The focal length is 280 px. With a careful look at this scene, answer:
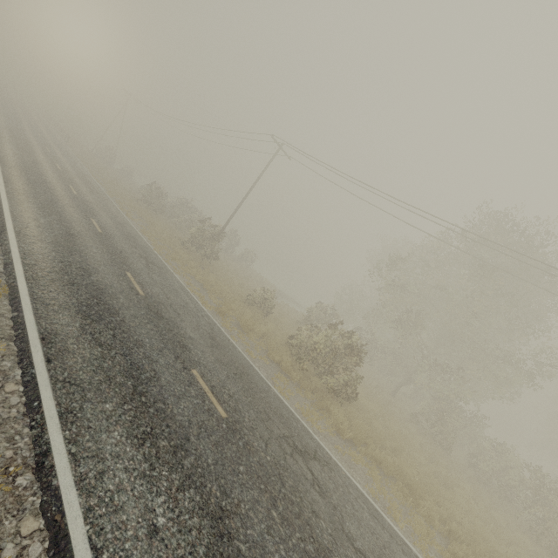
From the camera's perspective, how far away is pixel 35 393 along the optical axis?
486cm

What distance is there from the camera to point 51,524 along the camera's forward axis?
11.6ft

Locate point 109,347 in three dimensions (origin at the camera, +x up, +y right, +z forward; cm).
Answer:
(-169, -418, 688)

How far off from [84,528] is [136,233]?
689 inches

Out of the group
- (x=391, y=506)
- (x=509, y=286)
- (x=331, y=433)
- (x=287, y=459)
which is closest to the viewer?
(x=287, y=459)

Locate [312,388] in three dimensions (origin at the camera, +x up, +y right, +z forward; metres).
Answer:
(-5.10, 1.56, 12.99)

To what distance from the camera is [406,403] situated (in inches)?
883

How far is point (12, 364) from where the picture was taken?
518 cm

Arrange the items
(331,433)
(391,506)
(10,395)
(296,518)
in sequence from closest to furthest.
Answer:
(10,395)
(296,518)
(391,506)
(331,433)

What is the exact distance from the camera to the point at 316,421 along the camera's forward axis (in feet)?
34.8

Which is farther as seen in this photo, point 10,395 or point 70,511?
point 10,395

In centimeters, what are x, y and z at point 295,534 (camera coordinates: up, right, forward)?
(-490, 31, 536)

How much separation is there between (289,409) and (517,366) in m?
14.9

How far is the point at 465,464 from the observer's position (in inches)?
669

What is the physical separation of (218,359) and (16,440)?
5870mm

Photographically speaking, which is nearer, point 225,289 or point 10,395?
point 10,395

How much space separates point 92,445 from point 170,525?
177 cm

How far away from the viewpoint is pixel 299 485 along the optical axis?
664 centimetres

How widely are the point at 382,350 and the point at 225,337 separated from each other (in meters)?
17.4

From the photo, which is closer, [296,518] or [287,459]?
[296,518]

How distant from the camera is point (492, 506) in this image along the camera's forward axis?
13.8 m
